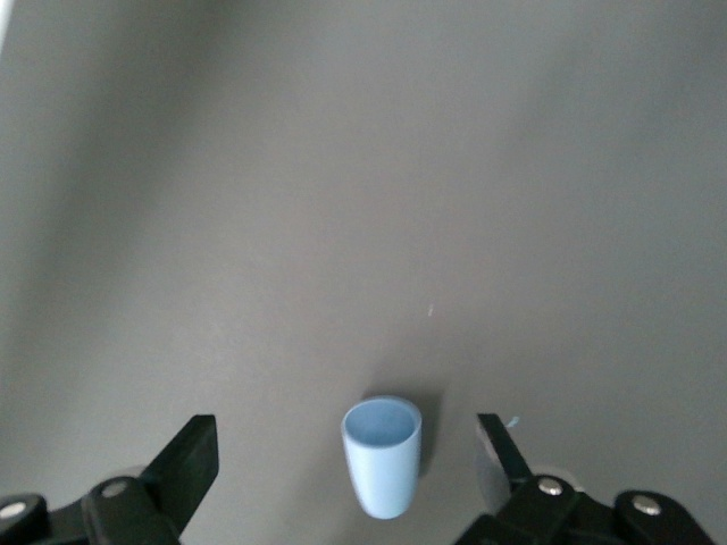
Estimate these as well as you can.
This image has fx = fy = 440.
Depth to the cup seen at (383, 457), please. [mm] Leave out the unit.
416
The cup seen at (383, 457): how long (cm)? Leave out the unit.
12.9
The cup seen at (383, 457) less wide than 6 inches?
Yes.
